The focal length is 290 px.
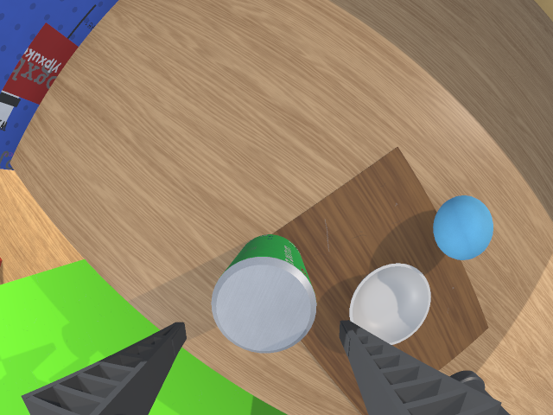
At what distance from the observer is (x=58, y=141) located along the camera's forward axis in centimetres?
28.9

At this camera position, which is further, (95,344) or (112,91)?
(95,344)

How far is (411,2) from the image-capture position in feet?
0.915

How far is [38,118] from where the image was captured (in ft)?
0.948

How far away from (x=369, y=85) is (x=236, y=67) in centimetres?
14.7

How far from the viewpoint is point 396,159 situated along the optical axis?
283mm

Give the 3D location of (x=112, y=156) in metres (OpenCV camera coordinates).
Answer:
(-0.189, -0.059, 0.289)

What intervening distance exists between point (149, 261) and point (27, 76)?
294mm

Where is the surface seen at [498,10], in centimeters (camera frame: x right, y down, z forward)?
(35.1, -31.1, 27.6)

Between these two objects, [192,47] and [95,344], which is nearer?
[192,47]

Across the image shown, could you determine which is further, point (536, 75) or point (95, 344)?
point (95, 344)

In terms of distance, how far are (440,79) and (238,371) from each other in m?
0.421

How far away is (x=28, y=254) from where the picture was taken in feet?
3.206

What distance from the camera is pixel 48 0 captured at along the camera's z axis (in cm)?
19.1

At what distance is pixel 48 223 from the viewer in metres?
0.971

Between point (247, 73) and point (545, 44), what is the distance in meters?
0.517

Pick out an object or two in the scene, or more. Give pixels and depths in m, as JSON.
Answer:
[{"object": "can", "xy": [264, 296], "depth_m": 0.165}, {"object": "ball", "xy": [463, 227], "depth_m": 0.224}, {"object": "bowl", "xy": [391, 302], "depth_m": 0.282}]

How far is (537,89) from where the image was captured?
278mm
